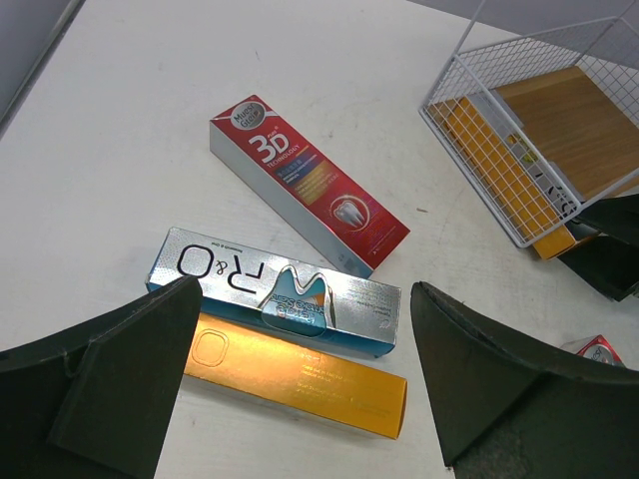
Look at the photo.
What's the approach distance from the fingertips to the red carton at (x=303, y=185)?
16.8 centimeters
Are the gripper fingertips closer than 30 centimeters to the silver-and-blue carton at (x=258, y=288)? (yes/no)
Yes
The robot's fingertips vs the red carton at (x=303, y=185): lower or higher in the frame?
Lower
